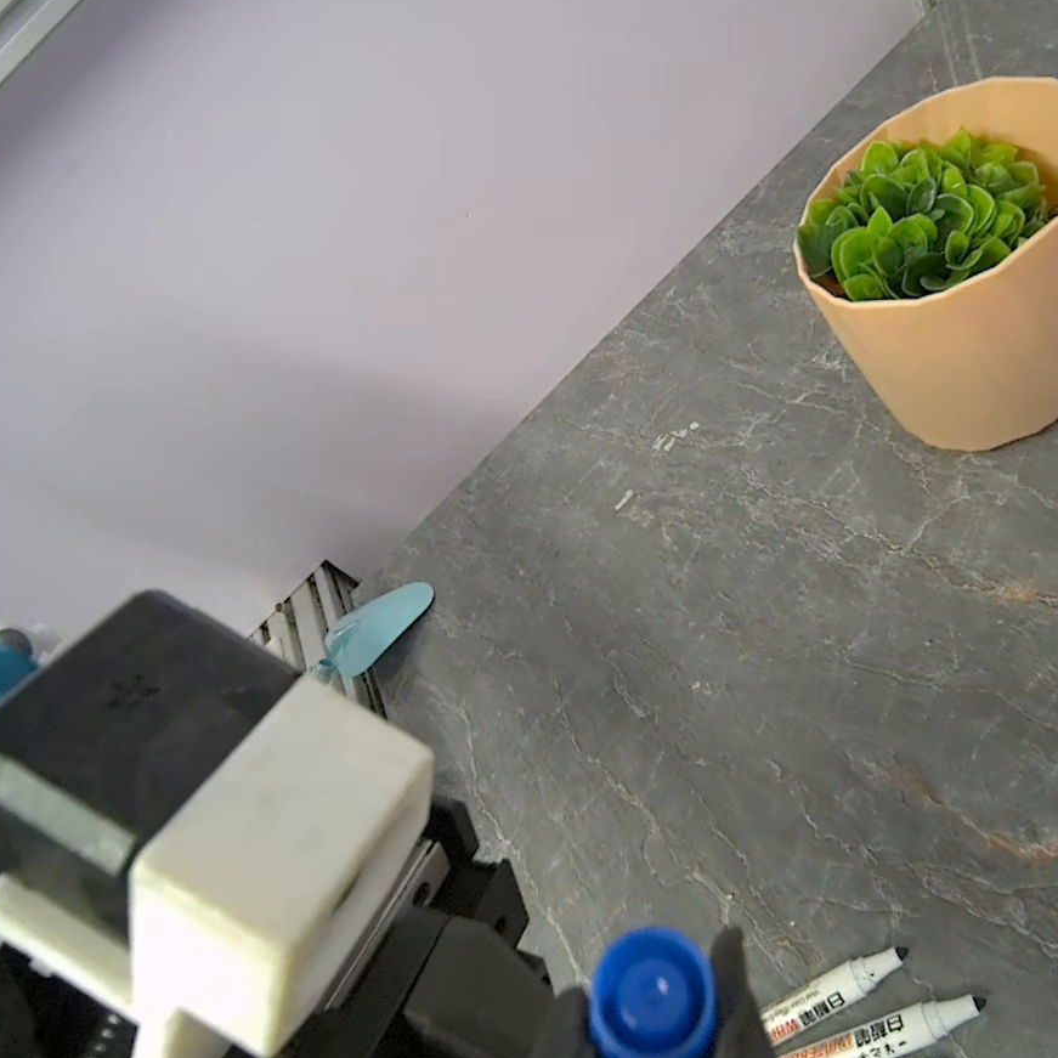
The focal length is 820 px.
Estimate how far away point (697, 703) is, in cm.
45.3
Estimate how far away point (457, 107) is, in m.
0.594
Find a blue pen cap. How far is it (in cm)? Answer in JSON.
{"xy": [650, 994], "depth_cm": 8.2}
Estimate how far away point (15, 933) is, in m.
0.104
